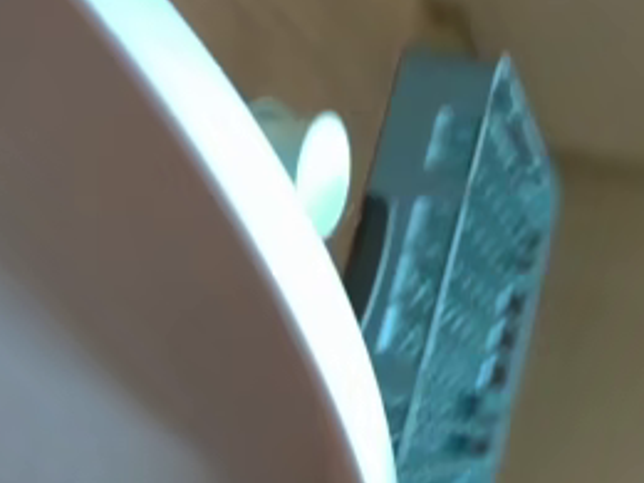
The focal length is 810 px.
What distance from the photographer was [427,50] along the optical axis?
81.8cm

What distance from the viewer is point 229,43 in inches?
21.55

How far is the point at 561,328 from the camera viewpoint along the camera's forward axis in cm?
117.5

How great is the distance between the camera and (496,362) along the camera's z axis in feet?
3.770

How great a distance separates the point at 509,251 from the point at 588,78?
24.8 cm

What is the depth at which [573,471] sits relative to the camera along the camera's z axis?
3.668 feet

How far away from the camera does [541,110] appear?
1.099 meters

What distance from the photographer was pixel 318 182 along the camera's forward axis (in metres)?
0.503

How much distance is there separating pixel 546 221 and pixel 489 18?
0.402 metres

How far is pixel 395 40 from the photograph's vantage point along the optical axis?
79.5 cm

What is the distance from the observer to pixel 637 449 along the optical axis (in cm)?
108.9

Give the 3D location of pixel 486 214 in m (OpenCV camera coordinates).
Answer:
(0.191, -0.031, 0.915)

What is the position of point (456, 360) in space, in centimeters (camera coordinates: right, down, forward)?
(17.0, 14.9, 99.4)

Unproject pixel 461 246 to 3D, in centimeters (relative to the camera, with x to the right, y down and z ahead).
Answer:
(15.6, 0.6, 87.9)
